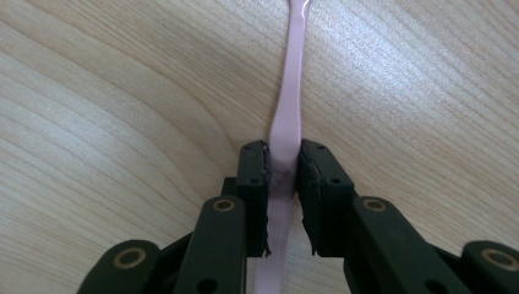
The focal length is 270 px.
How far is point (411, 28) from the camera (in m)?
0.093
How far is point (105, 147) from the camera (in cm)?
11.1
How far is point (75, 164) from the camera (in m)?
0.114
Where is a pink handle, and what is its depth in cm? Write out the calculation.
Pixel: (288, 110)
Endpoints: (269, 145), (299, 148)
Apparent size = √((299 - 269)² + (148 - 145)²) = 30 px
Physical size ≈ 1.0 cm
Distance from the camera = focal length × physical size / apparent size = 270 × 1.0 / 30 = 9.0 cm
